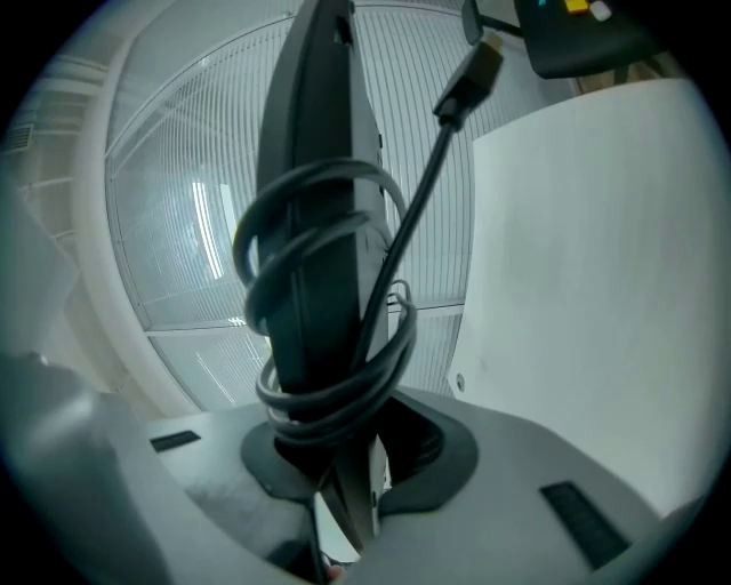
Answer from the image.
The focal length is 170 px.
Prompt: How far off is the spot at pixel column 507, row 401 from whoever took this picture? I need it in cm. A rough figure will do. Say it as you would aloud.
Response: Twenty-seven centimetres

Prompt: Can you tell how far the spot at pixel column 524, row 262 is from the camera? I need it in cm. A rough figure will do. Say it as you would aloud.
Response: Twenty-four centimetres

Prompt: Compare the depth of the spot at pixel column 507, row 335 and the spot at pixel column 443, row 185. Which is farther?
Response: The spot at pixel column 443, row 185

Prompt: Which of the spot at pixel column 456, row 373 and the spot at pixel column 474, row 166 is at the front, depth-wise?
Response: The spot at pixel column 474, row 166

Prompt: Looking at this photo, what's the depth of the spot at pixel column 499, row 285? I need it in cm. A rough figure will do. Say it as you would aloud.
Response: Thirty-one centimetres

